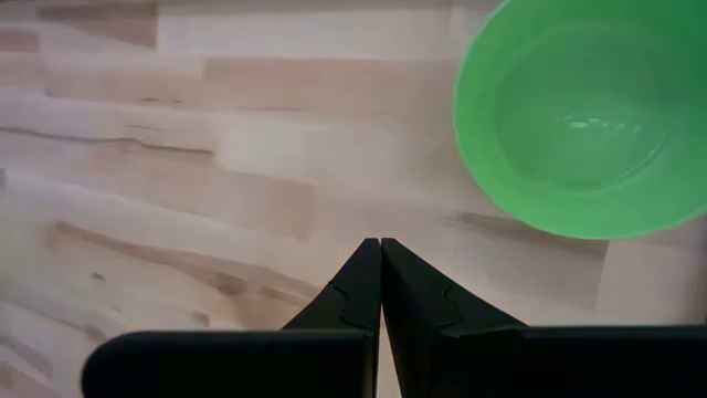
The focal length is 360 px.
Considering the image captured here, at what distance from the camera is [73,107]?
35.6 cm

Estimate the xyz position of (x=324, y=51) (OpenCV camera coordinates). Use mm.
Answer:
(-19, -102, 246)

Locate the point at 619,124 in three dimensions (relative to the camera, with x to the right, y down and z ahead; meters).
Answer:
(0.137, -0.039, 0.182)

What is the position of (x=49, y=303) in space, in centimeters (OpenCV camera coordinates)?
(-35.2, 12.1, 41.4)

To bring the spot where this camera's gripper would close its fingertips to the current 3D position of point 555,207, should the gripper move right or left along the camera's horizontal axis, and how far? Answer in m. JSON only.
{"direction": "right", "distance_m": 0.094}

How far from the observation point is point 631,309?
19.7 cm

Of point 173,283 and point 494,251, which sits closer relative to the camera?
point 494,251

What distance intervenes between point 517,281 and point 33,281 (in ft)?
1.709

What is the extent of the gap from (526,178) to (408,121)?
0.258ft

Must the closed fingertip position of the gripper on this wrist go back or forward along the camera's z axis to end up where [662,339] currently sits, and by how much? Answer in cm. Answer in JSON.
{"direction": "back", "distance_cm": 7.4}

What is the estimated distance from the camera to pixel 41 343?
0.429 meters

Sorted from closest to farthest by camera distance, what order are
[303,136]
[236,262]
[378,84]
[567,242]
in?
1. [567,242]
2. [378,84]
3. [303,136]
4. [236,262]

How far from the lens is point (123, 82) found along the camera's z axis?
325mm

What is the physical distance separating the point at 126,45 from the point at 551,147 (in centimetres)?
35.1

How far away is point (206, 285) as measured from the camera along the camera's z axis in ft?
1.031

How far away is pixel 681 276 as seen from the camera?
186mm

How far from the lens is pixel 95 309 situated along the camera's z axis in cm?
38.1

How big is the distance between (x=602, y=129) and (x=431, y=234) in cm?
11.0

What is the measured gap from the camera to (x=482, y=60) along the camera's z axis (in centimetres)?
18.5

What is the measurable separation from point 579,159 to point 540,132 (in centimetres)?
2.4

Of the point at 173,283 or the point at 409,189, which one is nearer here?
the point at 409,189

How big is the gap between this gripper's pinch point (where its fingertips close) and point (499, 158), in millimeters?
125

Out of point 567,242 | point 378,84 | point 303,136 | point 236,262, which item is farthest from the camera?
point 236,262

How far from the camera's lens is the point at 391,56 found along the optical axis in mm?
229

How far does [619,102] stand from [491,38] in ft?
0.242

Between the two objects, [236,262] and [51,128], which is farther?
[51,128]

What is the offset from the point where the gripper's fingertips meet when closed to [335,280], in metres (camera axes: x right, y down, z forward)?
(-0.014, -0.001, -0.032)
